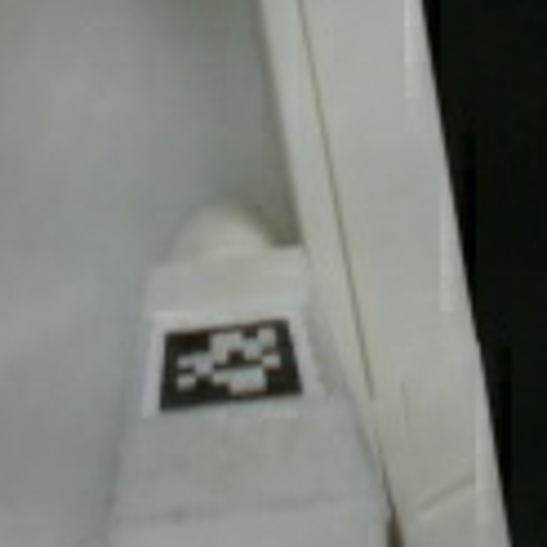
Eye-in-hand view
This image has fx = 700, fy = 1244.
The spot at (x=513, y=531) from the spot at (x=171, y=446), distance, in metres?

Estimated: 0.113 m.

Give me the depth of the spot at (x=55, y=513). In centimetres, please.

The camera is 16.7 cm from the spot at (x=55, y=513).

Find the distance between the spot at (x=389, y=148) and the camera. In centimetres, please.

The depth is 13.1 cm.

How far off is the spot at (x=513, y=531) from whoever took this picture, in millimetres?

The spot at (x=513, y=531) sits about 177 mm away.

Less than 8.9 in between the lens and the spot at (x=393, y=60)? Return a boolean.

true

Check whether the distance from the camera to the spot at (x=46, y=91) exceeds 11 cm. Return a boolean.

true

